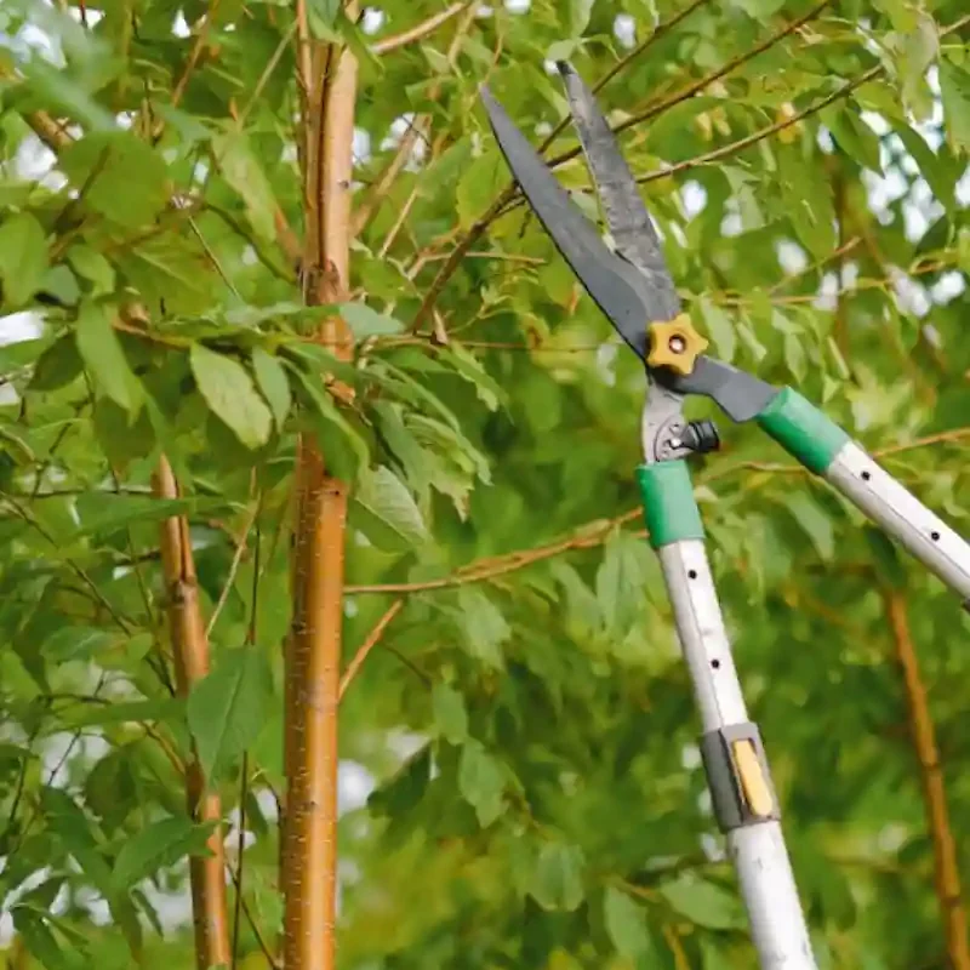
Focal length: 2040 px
what depth is the thin branch located at (763,132) at
Use a full sentence.
=> Seen from the camera, the thin branch located at (763,132) lies at a depth of 5.0 feet.
narrower than 0.08 feet, the green leaf located at (228,708)? True or false?
=> false
Could you tell me whether the green rubber grip located at (803,431) would fit into a gap 0.2 feet wide? True or false?
=> true
What depth does the camera see the shear blade located at (578,237) at? Use a full sentence.
=> The camera is separated from the shear blade located at (578,237) by 4.7 feet.
Longest visible extent of the shear blade located at (578,237)? Use a full sentence.
=> In the real world, the longest dimension of the shear blade located at (578,237) is about 0.7 feet.
